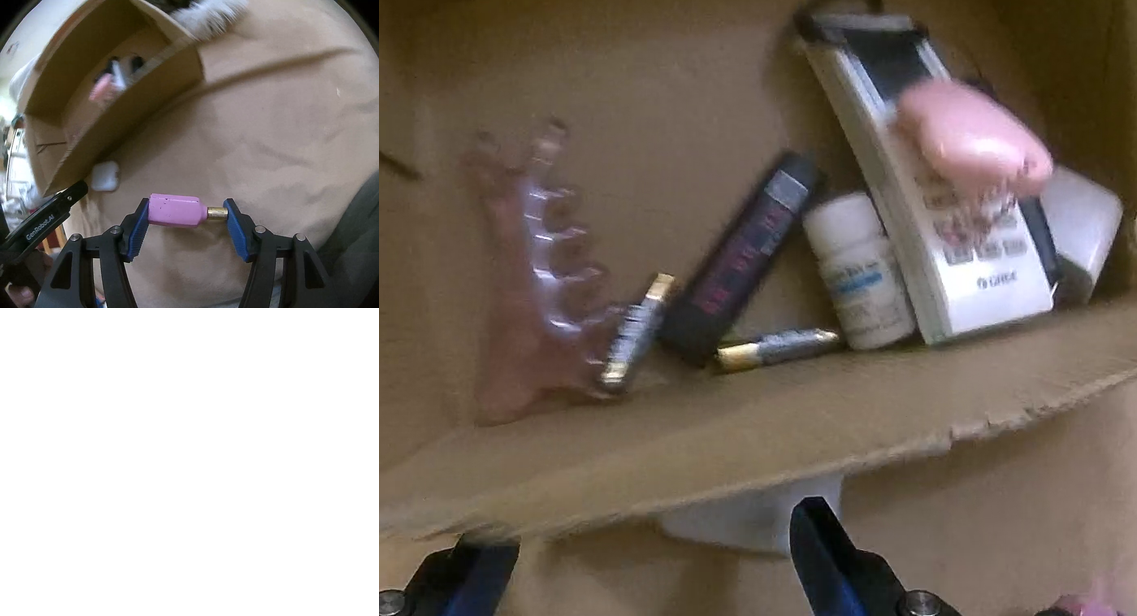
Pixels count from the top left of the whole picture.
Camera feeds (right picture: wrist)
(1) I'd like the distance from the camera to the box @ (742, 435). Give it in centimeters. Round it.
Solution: It's 9 centimeters away.
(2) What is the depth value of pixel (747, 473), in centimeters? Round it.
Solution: That's 7 centimeters.
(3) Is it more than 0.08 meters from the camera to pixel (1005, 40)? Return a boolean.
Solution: true
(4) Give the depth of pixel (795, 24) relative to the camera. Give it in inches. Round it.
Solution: About 7 inches from the camera.
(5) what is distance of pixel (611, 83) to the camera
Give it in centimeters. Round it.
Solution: Approximately 16 centimeters.
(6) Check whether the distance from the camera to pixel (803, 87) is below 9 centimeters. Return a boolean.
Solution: false
